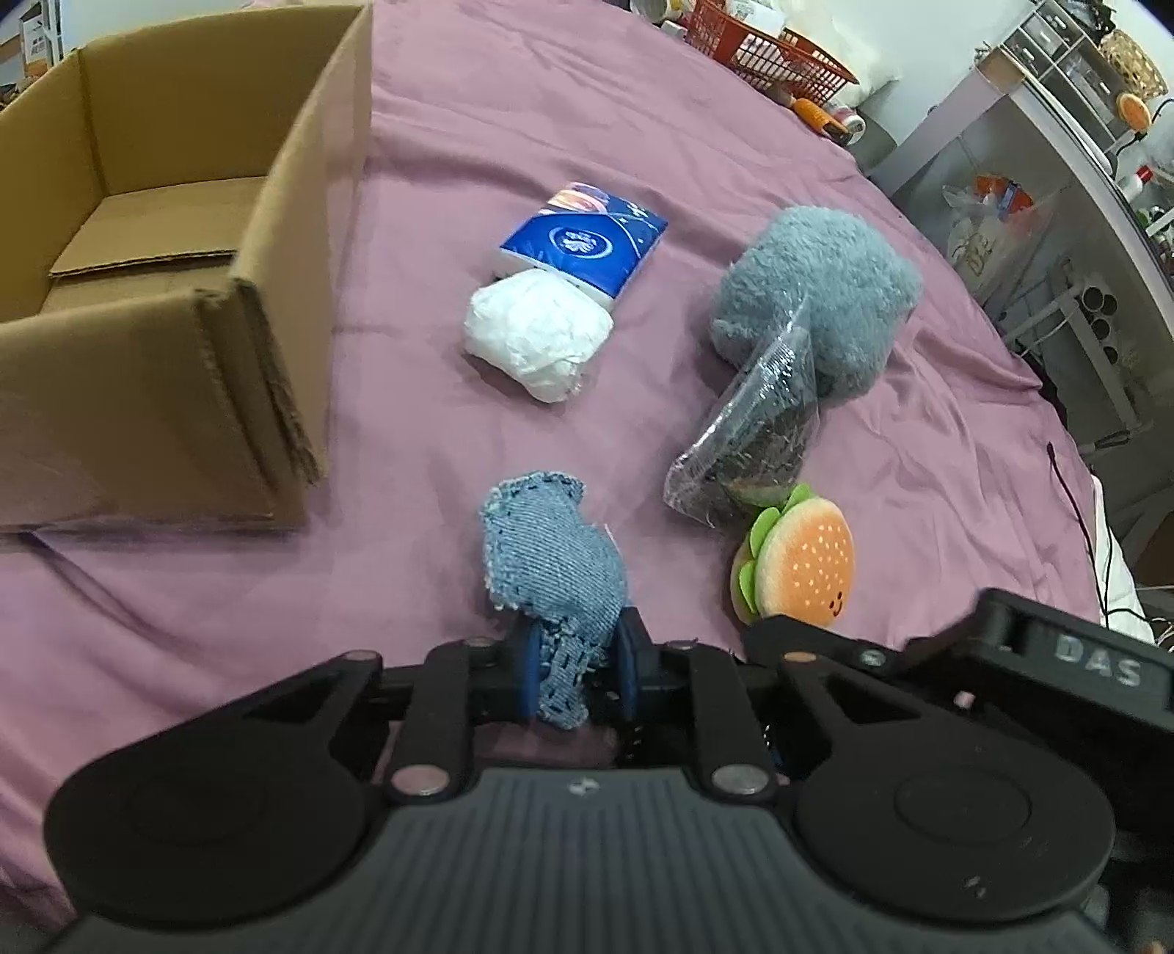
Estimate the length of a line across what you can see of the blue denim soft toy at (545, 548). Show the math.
True size ≈ 5.1 cm
Edge pixels: (521, 476), (586, 673)
Apparent size = √((586 - 521)² + (673 - 476)²) = 207 px
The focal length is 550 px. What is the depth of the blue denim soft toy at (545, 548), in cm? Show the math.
Depth = focal length · true size / apparent size = 550 · 5.1 / 207 = 13.6 cm
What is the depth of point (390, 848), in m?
0.05
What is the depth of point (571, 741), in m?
0.14
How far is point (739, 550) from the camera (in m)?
0.19
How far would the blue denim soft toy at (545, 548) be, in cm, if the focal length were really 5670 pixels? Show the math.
Depth = focal length · true size / apparent size = 5670 · 5.1 / 207 = 139.7 cm
